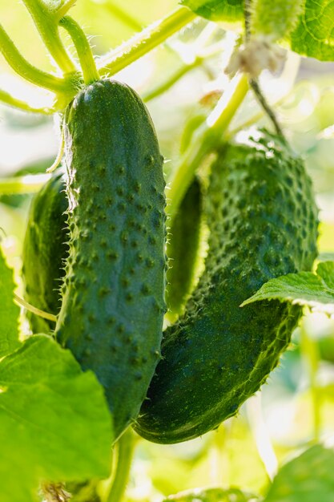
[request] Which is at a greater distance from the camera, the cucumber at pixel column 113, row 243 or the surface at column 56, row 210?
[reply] surface at column 56, row 210
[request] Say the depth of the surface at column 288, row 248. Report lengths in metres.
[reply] 0.400
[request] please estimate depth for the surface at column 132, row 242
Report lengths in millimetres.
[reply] 349
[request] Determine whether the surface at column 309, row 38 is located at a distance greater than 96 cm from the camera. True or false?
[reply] false
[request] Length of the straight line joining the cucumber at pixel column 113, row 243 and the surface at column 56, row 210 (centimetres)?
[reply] 7.1
